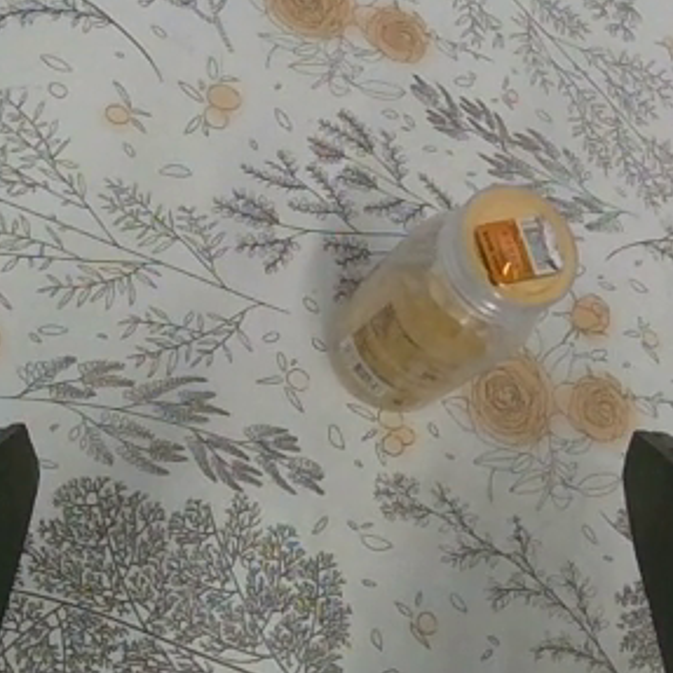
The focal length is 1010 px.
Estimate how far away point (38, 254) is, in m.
0.34
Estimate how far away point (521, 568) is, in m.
0.36
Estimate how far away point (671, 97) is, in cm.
47.7
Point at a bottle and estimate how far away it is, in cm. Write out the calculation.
Pixel: (449, 303)
Endpoints: (398, 246), (508, 355)
Span in pixels = √((508 - 398)² + (355 - 246)²) = 155 px
Real span ≈ 4.8 cm
Distance from the camera = focal length × real span / span in pixels = 1010 × 4.8 / 155 = 31.3 cm
